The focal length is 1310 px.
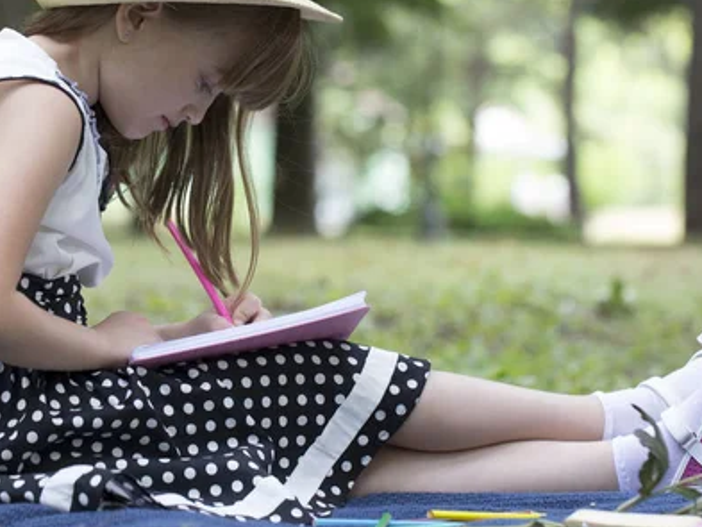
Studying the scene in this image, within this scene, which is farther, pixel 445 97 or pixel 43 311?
pixel 445 97

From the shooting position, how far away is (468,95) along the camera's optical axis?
2316cm

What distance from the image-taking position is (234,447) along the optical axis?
2254mm

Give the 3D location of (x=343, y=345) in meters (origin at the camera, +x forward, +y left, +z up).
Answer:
(2.39, 0.01, -0.15)

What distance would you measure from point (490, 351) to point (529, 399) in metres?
2.12

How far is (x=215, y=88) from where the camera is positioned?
2375 millimetres

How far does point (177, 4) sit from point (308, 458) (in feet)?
2.76

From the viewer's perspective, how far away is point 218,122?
8.74ft

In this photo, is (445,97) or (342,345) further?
(445,97)

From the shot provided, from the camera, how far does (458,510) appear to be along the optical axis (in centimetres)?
232

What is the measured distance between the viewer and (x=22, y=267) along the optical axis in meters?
2.07

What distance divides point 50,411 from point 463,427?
2.50 ft

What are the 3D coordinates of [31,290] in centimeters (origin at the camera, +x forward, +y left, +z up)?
(224, 55, -5)

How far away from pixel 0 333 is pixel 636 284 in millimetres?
5561

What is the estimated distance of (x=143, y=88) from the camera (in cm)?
233

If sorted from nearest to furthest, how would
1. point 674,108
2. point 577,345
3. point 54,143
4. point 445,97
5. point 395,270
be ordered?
1. point 54,143
2. point 577,345
3. point 395,270
4. point 445,97
5. point 674,108

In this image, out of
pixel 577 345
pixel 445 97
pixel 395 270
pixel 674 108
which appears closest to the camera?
pixel 577 345

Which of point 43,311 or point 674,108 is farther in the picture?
point 674,108

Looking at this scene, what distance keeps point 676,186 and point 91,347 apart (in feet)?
132

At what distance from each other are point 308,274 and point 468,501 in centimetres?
470

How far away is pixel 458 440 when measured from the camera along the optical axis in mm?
2462

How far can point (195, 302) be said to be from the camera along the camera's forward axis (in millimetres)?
5535

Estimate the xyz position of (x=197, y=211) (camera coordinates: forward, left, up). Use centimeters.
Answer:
(271, 32, 11)
